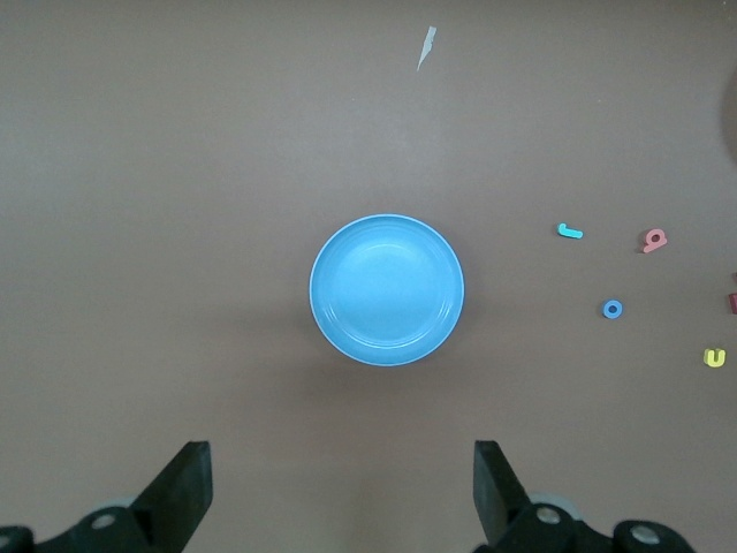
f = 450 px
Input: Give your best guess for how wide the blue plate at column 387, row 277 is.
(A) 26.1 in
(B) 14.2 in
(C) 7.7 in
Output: (C) 7.7 in
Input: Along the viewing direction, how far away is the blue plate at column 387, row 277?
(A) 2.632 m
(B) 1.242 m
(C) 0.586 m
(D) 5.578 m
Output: (C) 0.586 m
